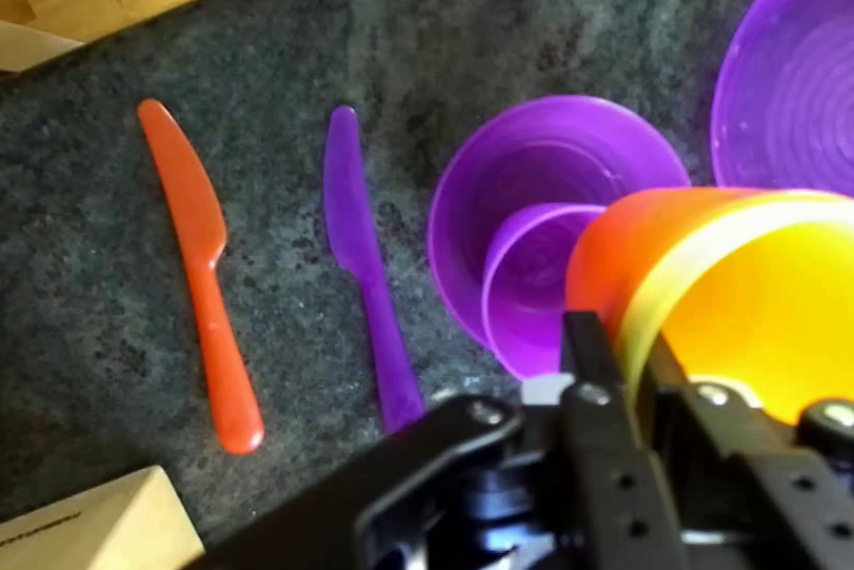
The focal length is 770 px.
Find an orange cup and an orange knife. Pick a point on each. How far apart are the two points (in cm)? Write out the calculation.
Orange cup: at (812, 297), depth: about 19.1 cm
Orange knife: at (194, 208), depth: about 36.2 cm
Gap across the image: about 21.6 cm
Depth gap = 36.2 - 19.1 = 17.1 cm
Distance = sqrt(gap across the image^2 + depth gap^2) = sqrt(21.6^2 + 17.1^2) = 27.5 cm
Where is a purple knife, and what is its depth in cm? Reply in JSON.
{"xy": [354, 241], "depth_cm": 37.3}
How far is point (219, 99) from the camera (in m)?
0.357
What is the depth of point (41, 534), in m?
0.347
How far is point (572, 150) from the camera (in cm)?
37.0
